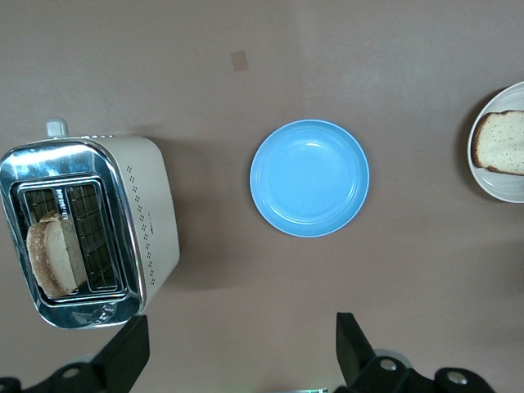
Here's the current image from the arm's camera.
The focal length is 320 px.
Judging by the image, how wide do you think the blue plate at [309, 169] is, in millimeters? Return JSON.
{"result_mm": 199}
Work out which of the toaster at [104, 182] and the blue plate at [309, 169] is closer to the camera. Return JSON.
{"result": "toaster"}
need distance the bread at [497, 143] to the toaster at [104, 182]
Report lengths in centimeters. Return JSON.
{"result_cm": 59.3}
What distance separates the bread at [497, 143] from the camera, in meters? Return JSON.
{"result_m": 0.515}
